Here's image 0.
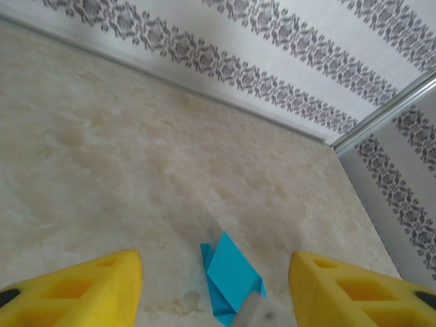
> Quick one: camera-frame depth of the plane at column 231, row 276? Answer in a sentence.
The plane at column 231, row 276 sits about 37.7cm away.
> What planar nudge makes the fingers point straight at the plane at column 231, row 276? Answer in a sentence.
Shift it 2.4cm to the right and 23.4cm down.
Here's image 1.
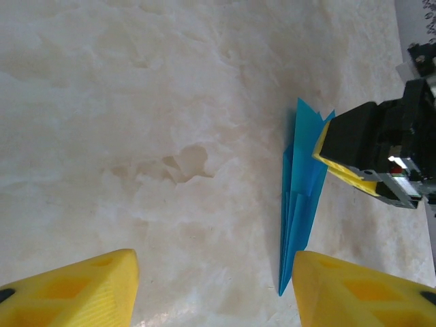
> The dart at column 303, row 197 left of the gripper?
No
